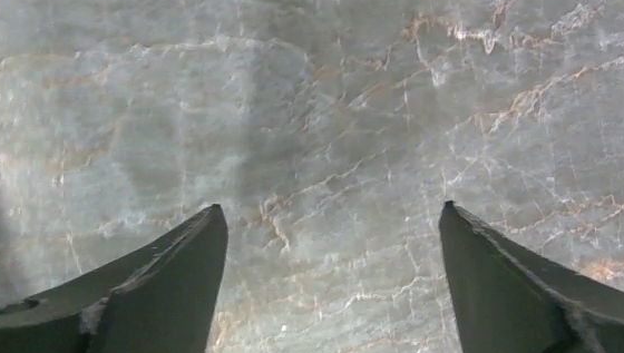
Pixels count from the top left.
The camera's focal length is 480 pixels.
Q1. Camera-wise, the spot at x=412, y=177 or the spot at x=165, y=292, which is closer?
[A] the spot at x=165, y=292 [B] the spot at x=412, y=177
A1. A

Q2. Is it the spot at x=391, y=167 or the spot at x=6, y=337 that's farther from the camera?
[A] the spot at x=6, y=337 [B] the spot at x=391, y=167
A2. B

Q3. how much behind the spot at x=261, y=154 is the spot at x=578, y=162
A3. 2.7 cm

